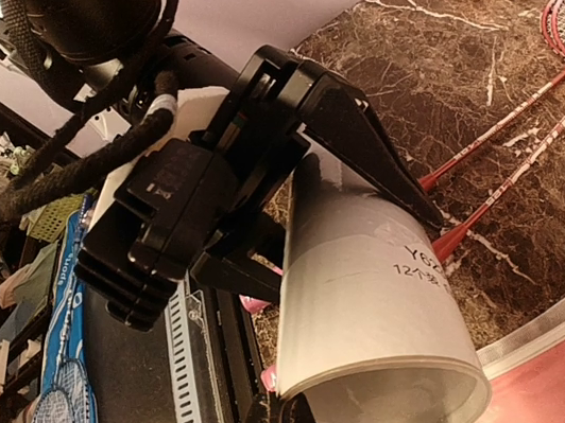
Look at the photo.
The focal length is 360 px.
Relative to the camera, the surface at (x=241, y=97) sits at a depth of 0.134 m.
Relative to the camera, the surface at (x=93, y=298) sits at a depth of 0.578 m.
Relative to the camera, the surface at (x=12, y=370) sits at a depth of 0.664 m.
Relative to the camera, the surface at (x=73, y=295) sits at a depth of 0.589 m.
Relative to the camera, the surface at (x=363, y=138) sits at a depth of 0.129 m.
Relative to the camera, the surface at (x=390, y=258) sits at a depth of 0.109 m.
